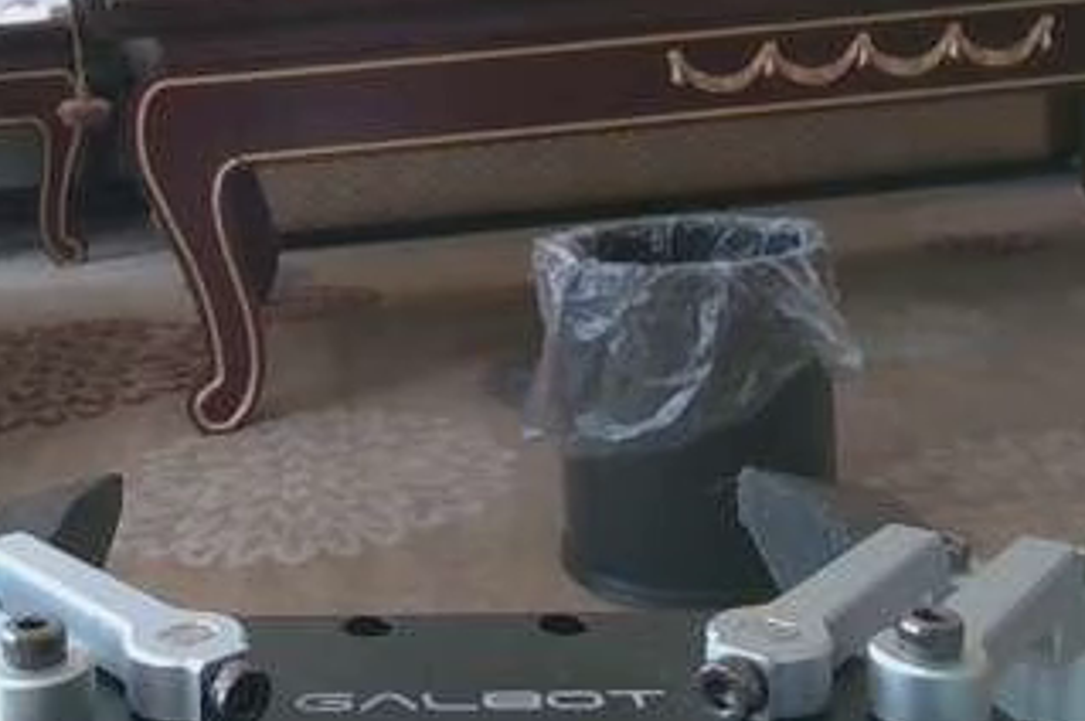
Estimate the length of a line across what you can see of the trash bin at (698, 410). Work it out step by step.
Physical size ≈ 22.0 cm
Opposite edges: (532, 403), (831, 416)
Apparent size = √((831 − 532)² + (416 − 403)²) = 299 px
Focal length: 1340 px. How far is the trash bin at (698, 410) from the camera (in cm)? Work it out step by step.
Distance = focal length × physical size ÷ apparent size = 1340 × 22.0 ÷ 299 = 98.6 cm
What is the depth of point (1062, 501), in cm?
112.5
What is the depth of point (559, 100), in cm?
152.1
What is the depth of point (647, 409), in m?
0.976
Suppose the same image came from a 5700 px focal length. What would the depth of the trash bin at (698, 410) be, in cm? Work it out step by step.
Distance = focal length × physical size ÷ apparent size = 5700 × 22.0 ÷ 299 = 419.4 cm
